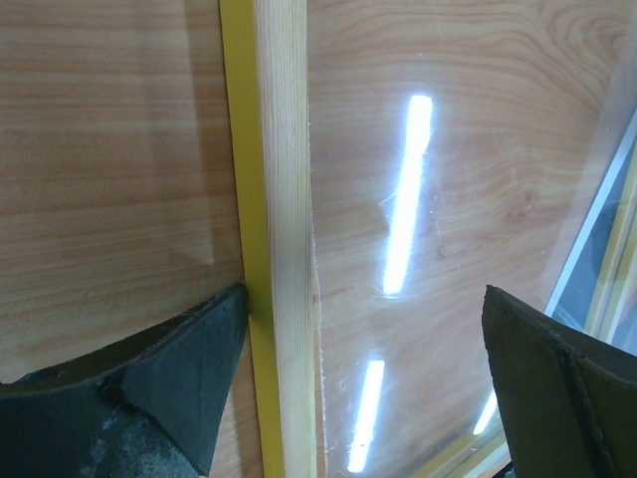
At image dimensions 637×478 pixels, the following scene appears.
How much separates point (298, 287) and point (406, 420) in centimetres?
15.1

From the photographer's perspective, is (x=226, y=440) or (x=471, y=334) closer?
(x=226, y=440)

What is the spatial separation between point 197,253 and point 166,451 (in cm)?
6.3

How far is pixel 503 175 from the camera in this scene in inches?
8.89

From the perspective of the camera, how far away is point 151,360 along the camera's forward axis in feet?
0.28

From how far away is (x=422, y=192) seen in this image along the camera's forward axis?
193 mm

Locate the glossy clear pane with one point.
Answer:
[455,199]

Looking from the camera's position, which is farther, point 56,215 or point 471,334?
point 471,334

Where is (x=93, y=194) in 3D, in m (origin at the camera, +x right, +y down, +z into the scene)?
(-0.059, -0.012, 0.120)

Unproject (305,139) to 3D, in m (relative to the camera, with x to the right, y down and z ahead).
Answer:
(-0.004, -0.032, 0.139)

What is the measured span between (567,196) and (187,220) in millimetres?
257

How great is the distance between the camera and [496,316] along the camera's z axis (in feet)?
0.42

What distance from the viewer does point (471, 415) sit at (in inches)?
12.18

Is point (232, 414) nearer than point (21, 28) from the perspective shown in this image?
No

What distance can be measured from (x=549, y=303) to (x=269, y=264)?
27.3 cm

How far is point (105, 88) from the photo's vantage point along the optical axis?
0.11m

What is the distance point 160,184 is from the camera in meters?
0.13

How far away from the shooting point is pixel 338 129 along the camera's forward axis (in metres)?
0.16
